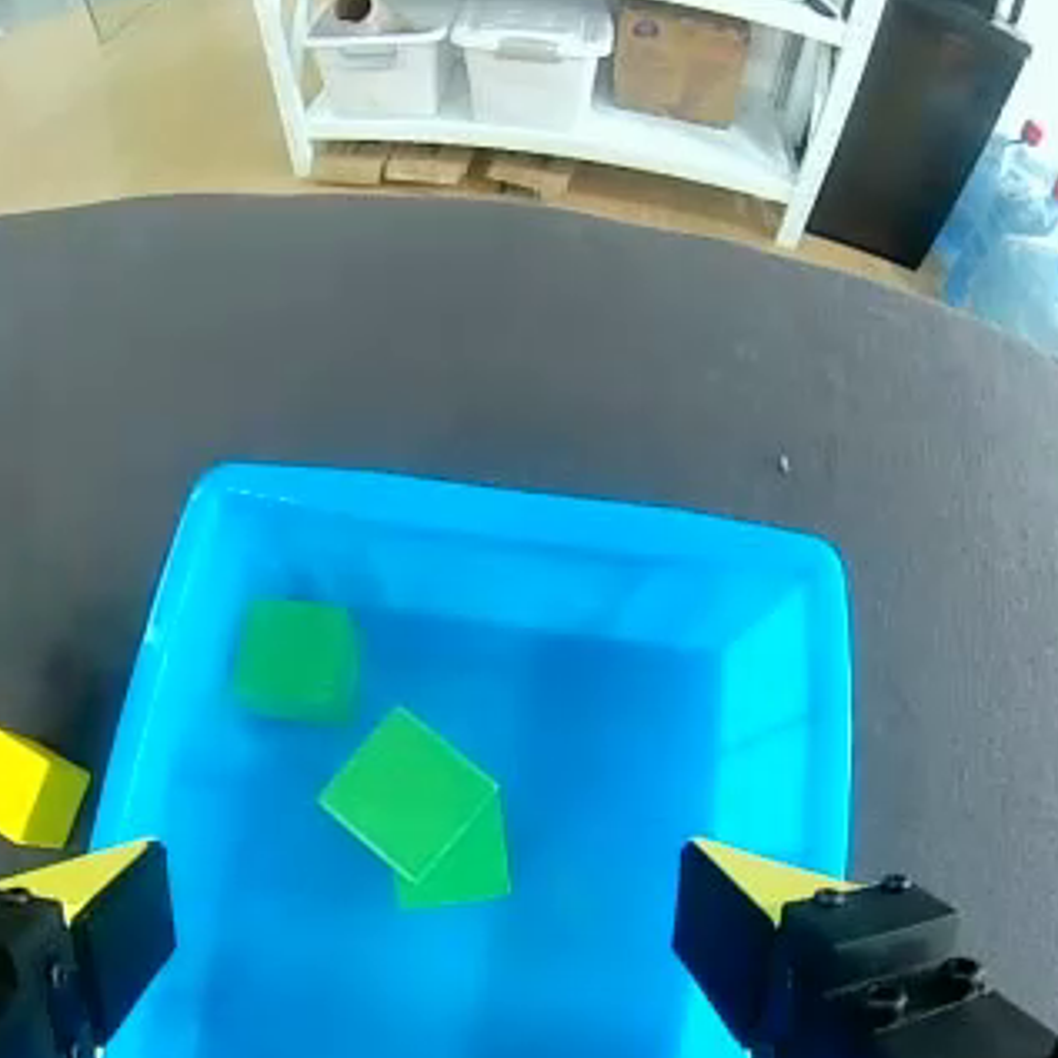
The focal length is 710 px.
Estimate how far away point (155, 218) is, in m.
0.33
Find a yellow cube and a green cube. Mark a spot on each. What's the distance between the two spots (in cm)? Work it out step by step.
Yellow cube: at (21, 792), depth ≈ 18.8 cm
Green cube: at (408, 796), depth ≈ 14.9 cm
Gap in the image plane ≈ 12.8 cm
Depth gap = 18.8 - 14.9 = 3.9 cm
Total distance = sqrt(gap in the image plane^2 + depth gap^2) = sqrt(12.8^2 + 3.9^2) = 13.4 cm
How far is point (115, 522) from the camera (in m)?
0.26
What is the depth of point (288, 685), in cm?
20.5
